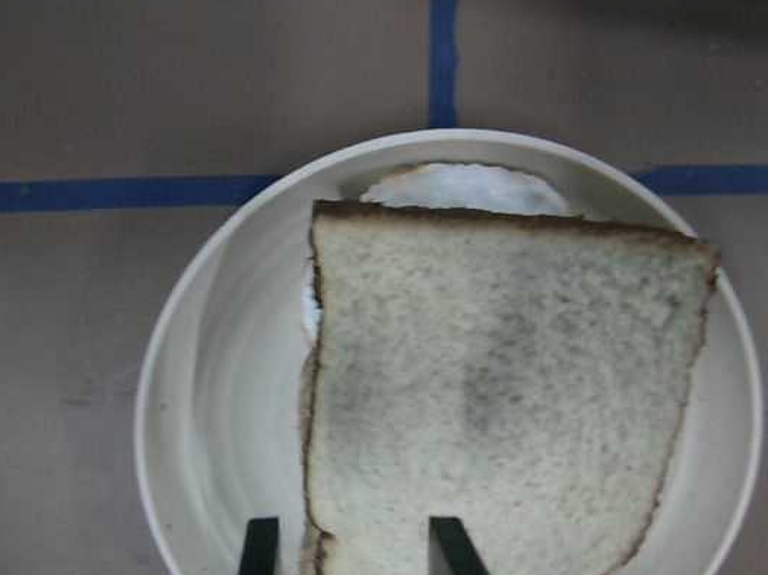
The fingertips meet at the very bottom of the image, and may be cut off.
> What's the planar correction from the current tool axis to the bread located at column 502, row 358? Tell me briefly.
Move the gripper 4.3 cm right and 4.2 cm up.
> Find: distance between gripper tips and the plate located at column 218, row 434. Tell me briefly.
It's 8.4 cm.
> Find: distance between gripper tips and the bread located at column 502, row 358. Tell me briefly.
It's 6.9 cm.
